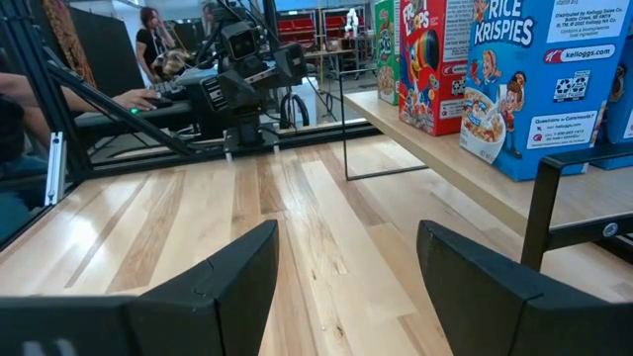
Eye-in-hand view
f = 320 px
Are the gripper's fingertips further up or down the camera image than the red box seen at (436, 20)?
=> down
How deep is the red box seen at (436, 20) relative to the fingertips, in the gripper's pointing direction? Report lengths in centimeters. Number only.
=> 20.5
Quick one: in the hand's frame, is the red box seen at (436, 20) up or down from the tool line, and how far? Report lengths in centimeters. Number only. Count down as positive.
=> -8.8
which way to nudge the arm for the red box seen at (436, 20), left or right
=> right
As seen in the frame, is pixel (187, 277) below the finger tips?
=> yes
